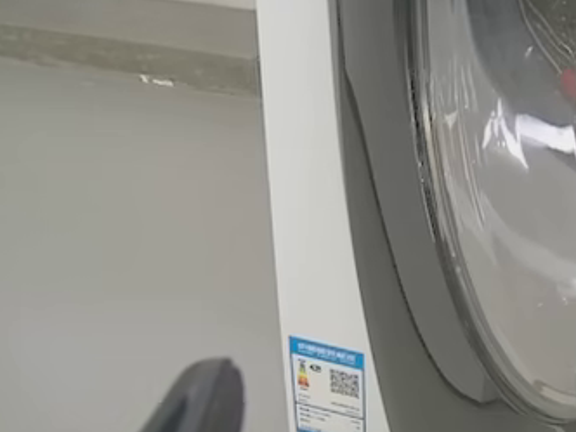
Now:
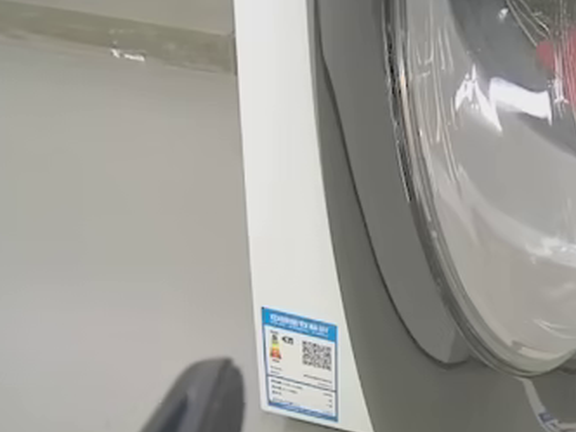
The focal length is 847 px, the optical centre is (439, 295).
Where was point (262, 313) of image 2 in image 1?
[290, 341]
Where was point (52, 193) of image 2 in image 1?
[83, 219]
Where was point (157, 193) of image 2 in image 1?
[185, 218]
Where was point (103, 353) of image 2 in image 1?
[132, 379]
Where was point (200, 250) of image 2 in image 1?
[228, 275]
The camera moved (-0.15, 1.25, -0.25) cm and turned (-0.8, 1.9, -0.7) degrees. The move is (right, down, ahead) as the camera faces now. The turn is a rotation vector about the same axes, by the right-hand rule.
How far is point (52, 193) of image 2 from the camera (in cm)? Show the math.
Same point in image 1: (83, 219)
Lens distortion: small
With the camera's turn undone = (83, 219) rotated by (0.8, -1.9, 0.7) degrees = (50, 201)
Shift in y = 201 - 193 = 8 px, too small to triangulate
Depth by eye ~ 110.8 cm
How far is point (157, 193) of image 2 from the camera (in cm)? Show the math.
Same point in image 1: (185, 218)
Lens distortion: small
With the camera's turn undone = (185, 218) rotated by (0.8, -1.9, 0.7) degrees = (155, 202)
Shift in y = 202 - 193 = 9 px, too small to triangulate
Depth by eye ~ 112.5 cm
